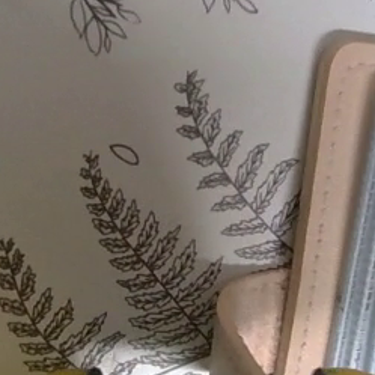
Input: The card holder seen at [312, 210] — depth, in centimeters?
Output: 10.4 cm
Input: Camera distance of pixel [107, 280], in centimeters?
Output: 9.7 cm
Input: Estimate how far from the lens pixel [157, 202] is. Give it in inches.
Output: 3.8 in
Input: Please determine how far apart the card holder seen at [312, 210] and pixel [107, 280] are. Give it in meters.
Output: 0.038 m
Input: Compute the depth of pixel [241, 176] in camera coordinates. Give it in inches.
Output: 4.0 in
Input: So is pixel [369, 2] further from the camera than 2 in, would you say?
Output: yes
